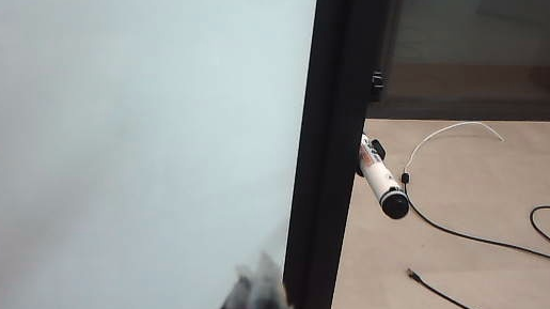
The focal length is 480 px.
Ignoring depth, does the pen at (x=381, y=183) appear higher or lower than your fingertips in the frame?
higher
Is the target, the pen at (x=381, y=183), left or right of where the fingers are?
right
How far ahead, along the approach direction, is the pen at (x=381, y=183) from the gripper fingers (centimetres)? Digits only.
15.0
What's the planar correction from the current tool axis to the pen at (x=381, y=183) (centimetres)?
right by 5.3 / down by 10.5
